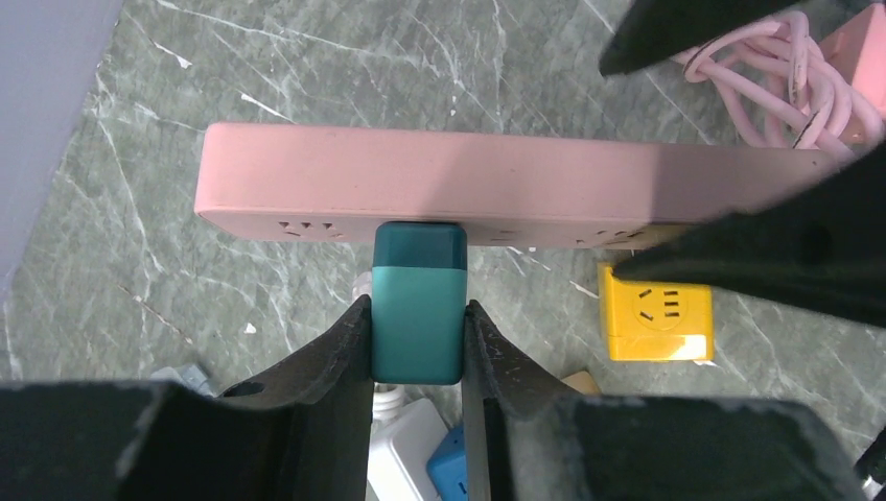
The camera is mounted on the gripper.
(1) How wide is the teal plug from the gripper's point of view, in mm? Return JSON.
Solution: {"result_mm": 25}
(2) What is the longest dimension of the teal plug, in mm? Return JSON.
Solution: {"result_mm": 43}
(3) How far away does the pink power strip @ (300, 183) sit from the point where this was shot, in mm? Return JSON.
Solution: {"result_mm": 125}
